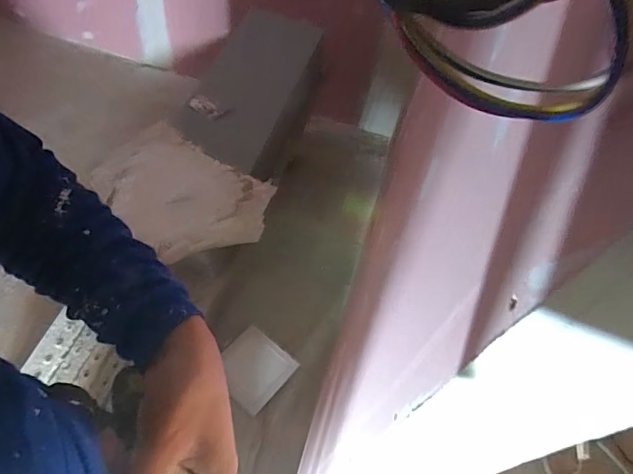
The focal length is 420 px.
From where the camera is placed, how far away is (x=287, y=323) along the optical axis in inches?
55.85

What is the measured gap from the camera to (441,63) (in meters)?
0.227

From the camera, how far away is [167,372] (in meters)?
0.278

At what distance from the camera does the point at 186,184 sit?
129.3 centimetres

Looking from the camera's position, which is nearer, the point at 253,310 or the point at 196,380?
the point at 196,380

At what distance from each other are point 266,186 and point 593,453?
136.9cm

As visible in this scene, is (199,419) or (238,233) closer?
(199,419)

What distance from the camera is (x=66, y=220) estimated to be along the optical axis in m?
0.332

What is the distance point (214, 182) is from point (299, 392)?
0.714 metres

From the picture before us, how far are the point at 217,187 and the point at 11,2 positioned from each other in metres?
1.823

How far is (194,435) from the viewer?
263mm

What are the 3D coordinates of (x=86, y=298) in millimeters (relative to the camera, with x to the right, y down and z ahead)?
(-175, 47, 320)

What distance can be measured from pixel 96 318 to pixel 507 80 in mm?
325

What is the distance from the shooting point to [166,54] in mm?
2212

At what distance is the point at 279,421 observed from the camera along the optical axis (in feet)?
4.252

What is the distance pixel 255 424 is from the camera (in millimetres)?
1292

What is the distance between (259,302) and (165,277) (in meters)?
1.117

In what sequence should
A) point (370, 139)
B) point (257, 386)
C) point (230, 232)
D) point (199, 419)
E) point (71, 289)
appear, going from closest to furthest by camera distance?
point (199, 419), point (71, 289), point (230, 232), point (257, 386), point (370, 139)

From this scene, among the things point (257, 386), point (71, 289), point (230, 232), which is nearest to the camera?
point (71, 289)

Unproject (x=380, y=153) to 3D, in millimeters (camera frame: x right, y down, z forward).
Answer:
(326, -423, 2129)

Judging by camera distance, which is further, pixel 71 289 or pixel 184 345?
pixel 71 289

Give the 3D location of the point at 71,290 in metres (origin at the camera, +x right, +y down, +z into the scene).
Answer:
(-0.188, 0.041, 0.322)

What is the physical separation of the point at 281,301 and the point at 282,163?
579 mm
